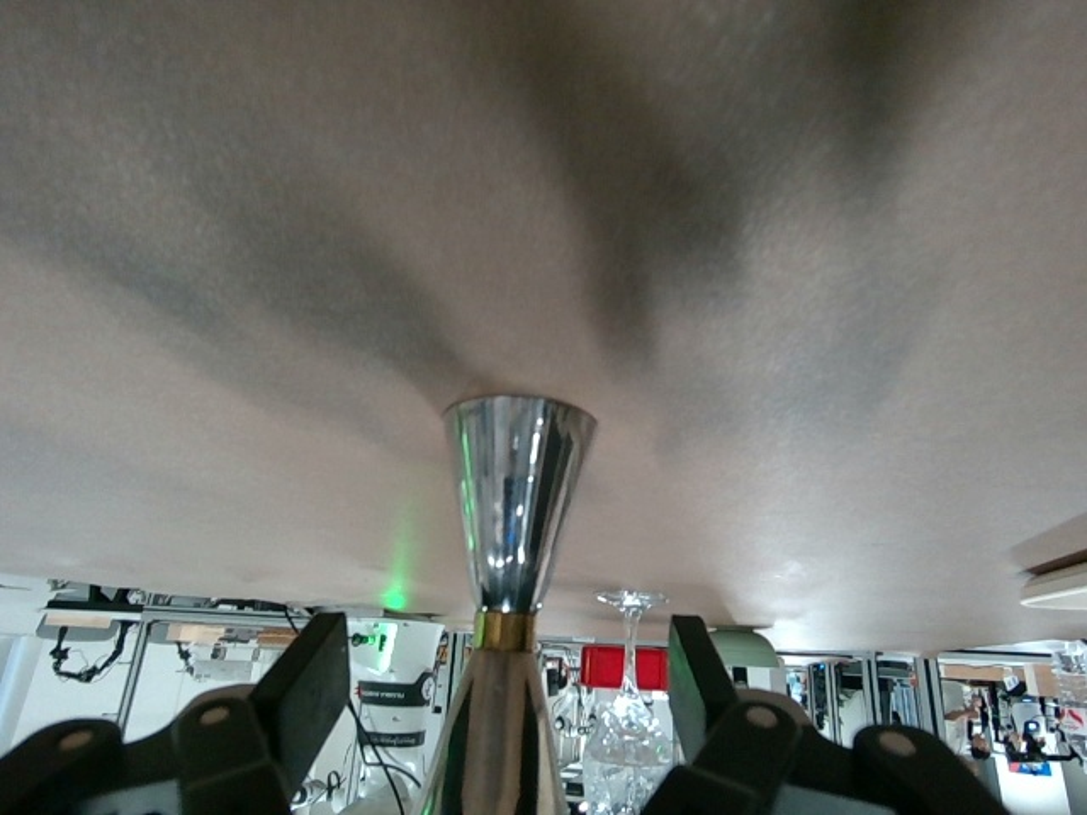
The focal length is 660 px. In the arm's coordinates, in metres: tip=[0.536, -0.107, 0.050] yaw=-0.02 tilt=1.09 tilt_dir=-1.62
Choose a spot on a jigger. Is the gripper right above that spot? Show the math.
Jigger: at (518, 493)
Spot straight below the gripper: (519, 440)
Offset right in the picture ≈ 0.003 m
Offset up in the picture ≈ 0.021 m, ignoring height (the point only appears below the landing spot because of the viewpoint)
Picture right, in the arm's axes = (cos(yaw), sin(yaw)) = (cos(-0.02), sin(-0.02)) = (1.000, -0.020)
Picture up, in the arm's axes = (-sin(yaw), cos(yaw)) = (0.020, 1.000)
Move = offset right × picture right + offset up × picture up = 0.003 × (1.000, -0.020) + 0.021 × (0.020, 1.000) = (0.003, 0.021) m
Goal = tip + move = (0.536, -0.107) + (0.003, 0.021) = (0.539, -0.086) m
Length of the move = √(0.003² + 0.021²) = 0.021 m
Lined up (within 0.02 m)? 0.021 ≥ 0.02, so no
